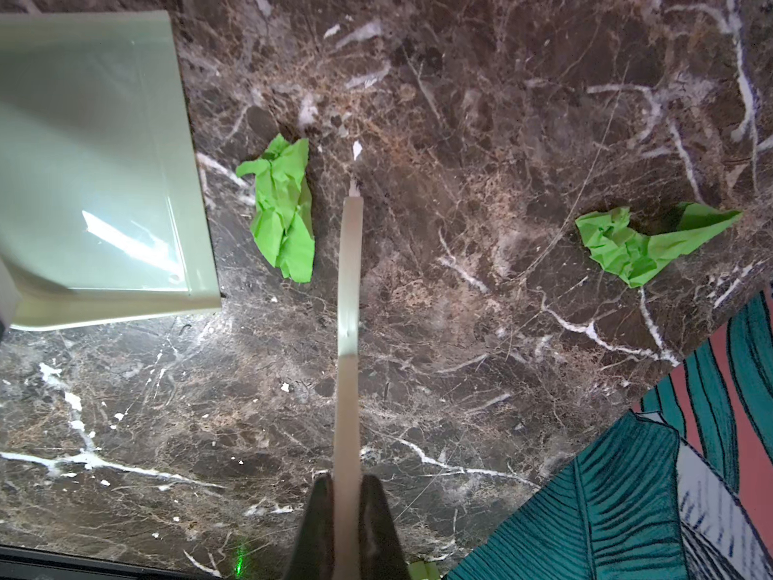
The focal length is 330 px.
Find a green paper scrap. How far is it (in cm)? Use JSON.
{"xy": [630, 255], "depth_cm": 22.5}
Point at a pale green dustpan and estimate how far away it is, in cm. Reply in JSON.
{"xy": [32, 121], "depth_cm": 15.3}
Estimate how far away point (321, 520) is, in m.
0.076
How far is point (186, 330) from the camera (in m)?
0.212
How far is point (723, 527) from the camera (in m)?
0.297
